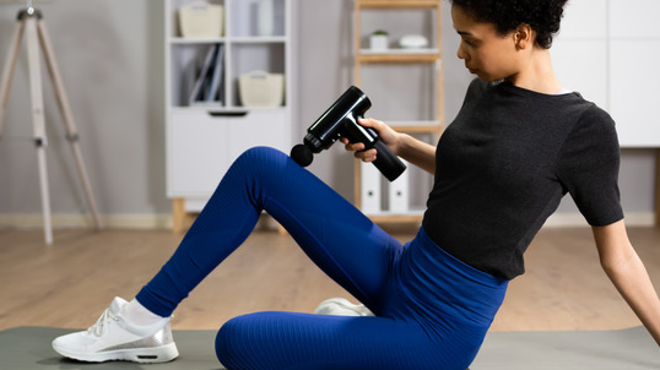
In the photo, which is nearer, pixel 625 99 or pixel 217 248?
pixel 217 248

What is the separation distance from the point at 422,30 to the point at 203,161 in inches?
54.2

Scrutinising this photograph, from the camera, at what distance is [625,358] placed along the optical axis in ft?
6.42

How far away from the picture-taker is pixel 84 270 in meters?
3.30

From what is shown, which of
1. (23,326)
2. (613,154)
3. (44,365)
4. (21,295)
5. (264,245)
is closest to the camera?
(613,154)

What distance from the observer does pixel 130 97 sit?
463 centimetres

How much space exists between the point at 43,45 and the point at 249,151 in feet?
9.57

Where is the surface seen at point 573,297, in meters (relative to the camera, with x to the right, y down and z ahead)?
(0.80, 0.37, 2.75)

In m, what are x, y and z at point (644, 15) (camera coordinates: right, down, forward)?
(1.56, -0.84, 4.12)

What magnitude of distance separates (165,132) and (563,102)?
3358 mm

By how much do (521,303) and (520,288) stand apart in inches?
9.9

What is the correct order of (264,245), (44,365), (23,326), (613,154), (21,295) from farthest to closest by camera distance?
(264,245) → (21,295) → (23,326) → (44,365) → (613,154)

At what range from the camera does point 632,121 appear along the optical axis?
4152mm

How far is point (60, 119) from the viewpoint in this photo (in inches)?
184

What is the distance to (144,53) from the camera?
4.60 metres

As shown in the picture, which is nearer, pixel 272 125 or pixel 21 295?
pixel 21 295

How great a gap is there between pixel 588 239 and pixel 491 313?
2.55 metres

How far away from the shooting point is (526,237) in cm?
160

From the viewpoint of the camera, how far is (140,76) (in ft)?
15.1

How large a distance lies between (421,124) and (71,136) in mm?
1768

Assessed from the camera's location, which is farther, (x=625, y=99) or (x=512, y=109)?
(x=625, y=99)

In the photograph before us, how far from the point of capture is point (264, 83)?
4309mm

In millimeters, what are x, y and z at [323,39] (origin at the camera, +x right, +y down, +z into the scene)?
(-36, -791, 4586)
